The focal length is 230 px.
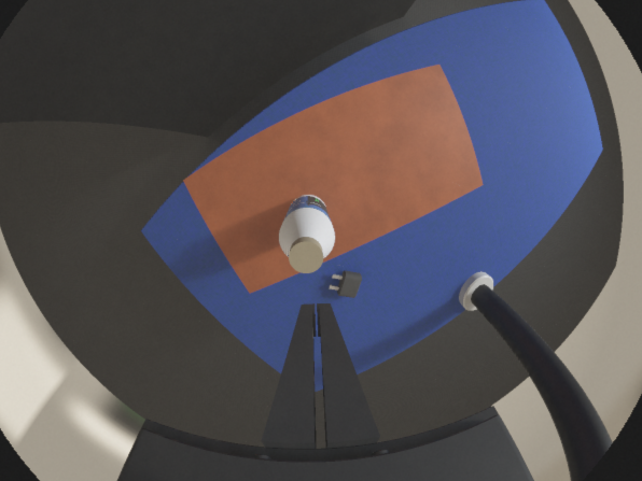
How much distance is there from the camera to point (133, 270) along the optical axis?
125.6 cm

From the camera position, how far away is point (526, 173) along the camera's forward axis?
34.3 cm

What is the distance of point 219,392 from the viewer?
1.726m

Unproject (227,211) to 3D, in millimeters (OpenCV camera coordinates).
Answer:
(-150, -47, 346)

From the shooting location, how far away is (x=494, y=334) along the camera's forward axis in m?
1.653

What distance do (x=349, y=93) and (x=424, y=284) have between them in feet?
1.204

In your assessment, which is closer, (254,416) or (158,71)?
(158,71)

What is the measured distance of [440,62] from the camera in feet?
0.893

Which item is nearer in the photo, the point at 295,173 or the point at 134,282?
the point at 295,173

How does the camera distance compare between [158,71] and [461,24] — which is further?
[158,71]

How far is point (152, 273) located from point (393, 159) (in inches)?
63.99

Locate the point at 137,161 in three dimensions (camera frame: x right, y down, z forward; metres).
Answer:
(-1.116, -0.473, 1.014)

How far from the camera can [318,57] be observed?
0.904 metres

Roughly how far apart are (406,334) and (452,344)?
166.9 cm

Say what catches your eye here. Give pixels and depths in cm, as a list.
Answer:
- charger (347, 283): 37.6 cm
- bottle (307, 226): 21.7 cm

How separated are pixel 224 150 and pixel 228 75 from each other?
0.570 m

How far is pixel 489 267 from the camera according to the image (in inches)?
16.20

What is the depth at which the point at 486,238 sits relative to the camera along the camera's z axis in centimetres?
38.7
